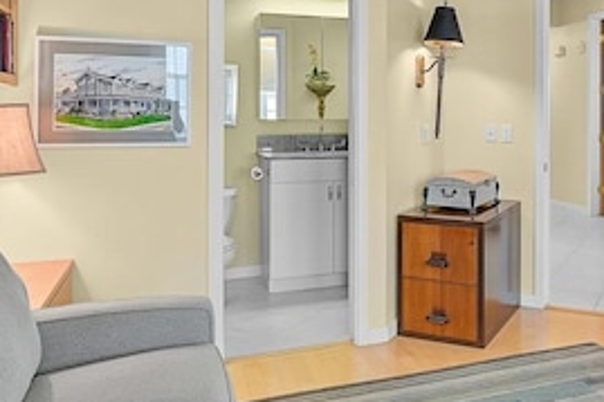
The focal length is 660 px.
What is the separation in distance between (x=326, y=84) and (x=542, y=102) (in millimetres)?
1794

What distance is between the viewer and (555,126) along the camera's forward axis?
7488 mm

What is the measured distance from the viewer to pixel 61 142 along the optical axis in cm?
309

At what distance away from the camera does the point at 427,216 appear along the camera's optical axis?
3.53 metres

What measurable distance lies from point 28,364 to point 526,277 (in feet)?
9.80

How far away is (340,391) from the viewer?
3.02 metres

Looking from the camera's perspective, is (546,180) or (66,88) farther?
(546,180)

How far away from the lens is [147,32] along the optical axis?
3.13 meters

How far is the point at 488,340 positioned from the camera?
3.49m

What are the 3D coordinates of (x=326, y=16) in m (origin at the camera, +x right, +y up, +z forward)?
(0.20, 1.44, 5.06)

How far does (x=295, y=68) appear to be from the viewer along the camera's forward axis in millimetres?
5055

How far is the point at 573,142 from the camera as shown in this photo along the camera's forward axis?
23.7 feet

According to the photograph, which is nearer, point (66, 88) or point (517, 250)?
point (66, 88)

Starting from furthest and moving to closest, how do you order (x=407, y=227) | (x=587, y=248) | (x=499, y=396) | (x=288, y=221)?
(x=587, y=248), (x=288, y=221), (x=407, y=227), (x=499, y=396)

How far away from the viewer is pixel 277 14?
197 inches

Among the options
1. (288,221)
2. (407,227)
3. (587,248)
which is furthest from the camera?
(587,248)

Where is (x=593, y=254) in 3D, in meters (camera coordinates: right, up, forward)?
(2.48, -0.47, 5.36)

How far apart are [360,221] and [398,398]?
0.96 meters

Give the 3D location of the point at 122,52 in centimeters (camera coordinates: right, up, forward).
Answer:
(-78, 68, 309)

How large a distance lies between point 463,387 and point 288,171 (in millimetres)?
2068

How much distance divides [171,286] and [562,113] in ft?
18.4

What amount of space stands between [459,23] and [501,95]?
0.54 metres

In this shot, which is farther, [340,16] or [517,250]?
[340,16]
